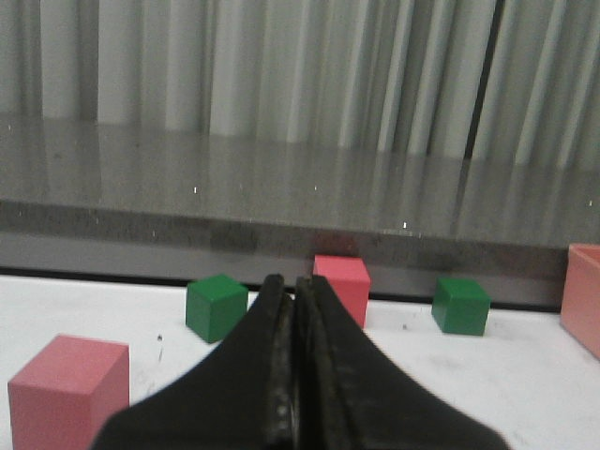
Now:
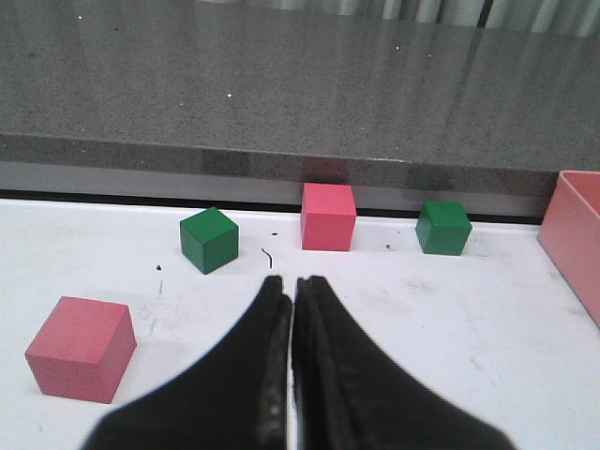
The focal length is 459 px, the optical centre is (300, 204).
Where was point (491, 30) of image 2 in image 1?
[477, 161]
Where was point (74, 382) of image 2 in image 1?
[56, 427]
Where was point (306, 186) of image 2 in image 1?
[316, 259]
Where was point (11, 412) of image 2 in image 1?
out of view
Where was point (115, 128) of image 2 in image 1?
[131, 203]
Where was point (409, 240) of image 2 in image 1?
[426, 322]
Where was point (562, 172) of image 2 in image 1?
[572, 246]
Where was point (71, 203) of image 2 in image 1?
[73, 280]
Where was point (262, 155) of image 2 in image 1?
[273, 227]
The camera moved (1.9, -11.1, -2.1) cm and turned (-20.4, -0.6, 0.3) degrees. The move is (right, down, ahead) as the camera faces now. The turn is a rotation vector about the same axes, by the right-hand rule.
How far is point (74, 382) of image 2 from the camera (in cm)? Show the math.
In image 1: (56, 427)
Lens distortion: small
Without the rotation = (56, 427) rotated by (20.4, 0.6, -0.3) degrees = (86, 249)
Shift in y = 249 - 382 = -133 px
Pixels from centre = 249 - 204 = 45 px
Depth = (focal length * move down - pixels from centre * move ahead) / shift = (459 * (-11.1) - 45 * (-2.1)) / (-133) = (-5094.9 - (-94.5)) / (-133) = -5000.4 / (-133) = 37.6 cm
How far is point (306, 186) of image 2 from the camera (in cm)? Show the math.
In image 1: (316, 259)
Lens distortion: small
Without the rotation = (316, 259) rotated by (20.4, 0.6, -0.3) degrees = (321, 93)
Shift in y = 93 - 186 = -93 px
Pixels from centre = 93 - 204 = -111 px
Depth = (focal length * move down - pixels from centre * move ahead) / shift = (459 * (-11.1) - (-111) * (-2.1)) / (-93) = (-5094.9 - 233.1) / (-93) = -5328 / (-93) = 57.3 cm
